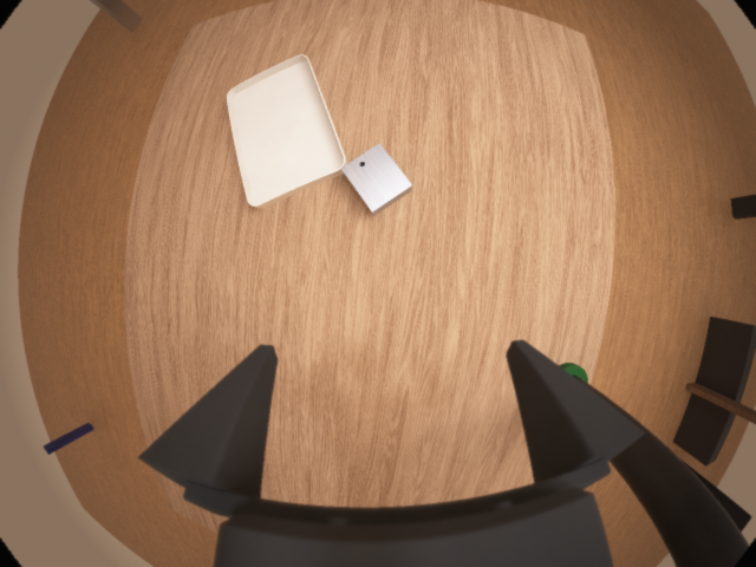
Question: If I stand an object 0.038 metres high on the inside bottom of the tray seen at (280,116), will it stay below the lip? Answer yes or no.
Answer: no

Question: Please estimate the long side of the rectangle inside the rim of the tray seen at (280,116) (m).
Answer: 0.251

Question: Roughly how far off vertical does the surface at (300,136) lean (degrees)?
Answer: 90

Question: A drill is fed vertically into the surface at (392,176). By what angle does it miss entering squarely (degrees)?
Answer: 0

